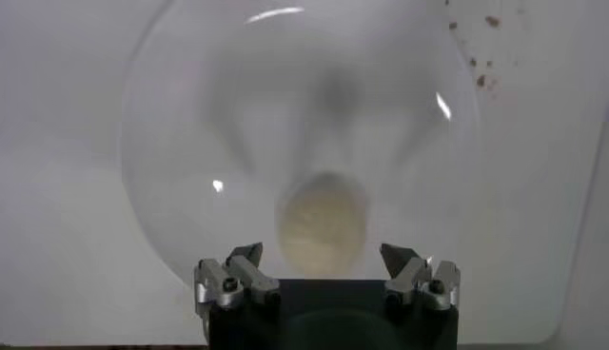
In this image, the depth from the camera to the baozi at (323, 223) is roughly 0.31 m.
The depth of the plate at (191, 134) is 0.27 m.
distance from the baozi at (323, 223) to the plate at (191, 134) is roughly 0.15 m
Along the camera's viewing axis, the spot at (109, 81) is 0.26 m out.
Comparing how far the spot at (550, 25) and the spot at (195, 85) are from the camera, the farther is the spot at (550, 25).
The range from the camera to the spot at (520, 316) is 0.36 m.
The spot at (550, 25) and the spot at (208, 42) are 0.33 m apart.
